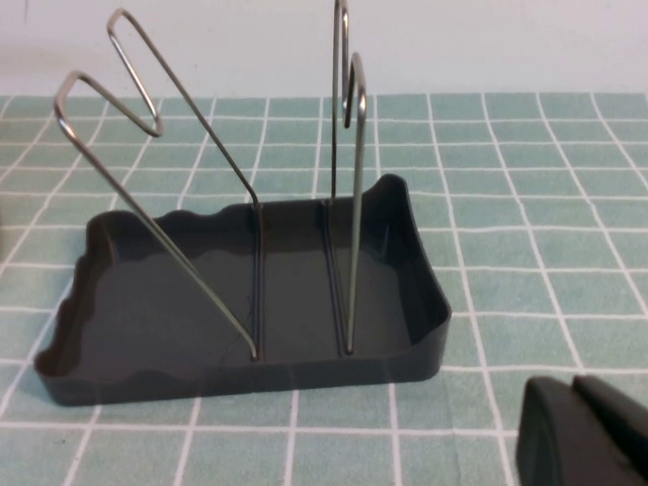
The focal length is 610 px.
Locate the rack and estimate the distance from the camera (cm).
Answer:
(244, 305), 35.7 cm

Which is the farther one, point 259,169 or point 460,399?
point 259,169

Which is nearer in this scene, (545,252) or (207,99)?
(545,252)

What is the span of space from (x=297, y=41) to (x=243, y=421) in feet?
1.190

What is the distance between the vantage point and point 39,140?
49.4 cm

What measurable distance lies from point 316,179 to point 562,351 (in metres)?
0.211

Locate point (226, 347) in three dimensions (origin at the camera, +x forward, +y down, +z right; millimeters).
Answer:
(333, 50, -52)

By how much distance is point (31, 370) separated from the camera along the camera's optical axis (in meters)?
0.317

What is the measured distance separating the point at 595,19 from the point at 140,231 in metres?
0.405

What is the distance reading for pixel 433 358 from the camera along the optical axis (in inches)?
12.08

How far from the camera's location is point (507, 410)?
0.302 metres

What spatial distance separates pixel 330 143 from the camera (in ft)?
1.614

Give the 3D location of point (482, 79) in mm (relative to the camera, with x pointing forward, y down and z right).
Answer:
(549, -157, 143)

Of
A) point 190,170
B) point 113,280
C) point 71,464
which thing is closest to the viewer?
point 71,464

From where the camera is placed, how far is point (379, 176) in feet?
1.496

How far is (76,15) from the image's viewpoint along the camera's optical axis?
1.805 feet

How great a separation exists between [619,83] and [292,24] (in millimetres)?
294

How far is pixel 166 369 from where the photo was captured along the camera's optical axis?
12.68 inches
